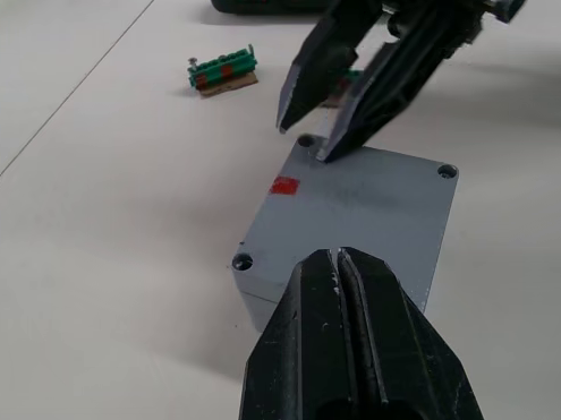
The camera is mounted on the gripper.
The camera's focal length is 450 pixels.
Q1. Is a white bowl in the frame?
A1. No.

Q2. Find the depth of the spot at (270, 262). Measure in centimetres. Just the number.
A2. 16.5

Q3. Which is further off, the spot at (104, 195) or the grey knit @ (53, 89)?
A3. Can't see any grey knit.

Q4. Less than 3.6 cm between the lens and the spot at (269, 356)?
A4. No.

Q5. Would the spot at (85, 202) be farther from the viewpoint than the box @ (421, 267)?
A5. Yes.

